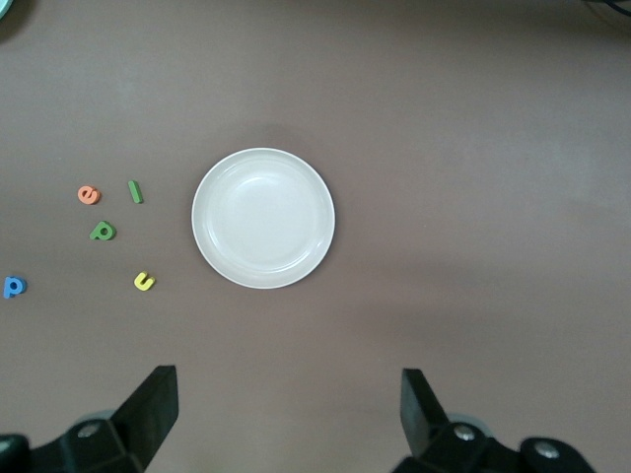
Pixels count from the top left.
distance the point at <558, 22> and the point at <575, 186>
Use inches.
About 9.1in, straight-line.
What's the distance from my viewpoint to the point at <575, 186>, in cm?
Roughly 56.1cm.
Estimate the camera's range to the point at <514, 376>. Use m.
Its depth is about 0.612m.
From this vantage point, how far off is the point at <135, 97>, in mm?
It's roughly 520mm from the lens.
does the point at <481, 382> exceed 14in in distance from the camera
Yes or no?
Yes
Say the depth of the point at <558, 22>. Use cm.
The point at <558, 22> sits about 52.0cm away.
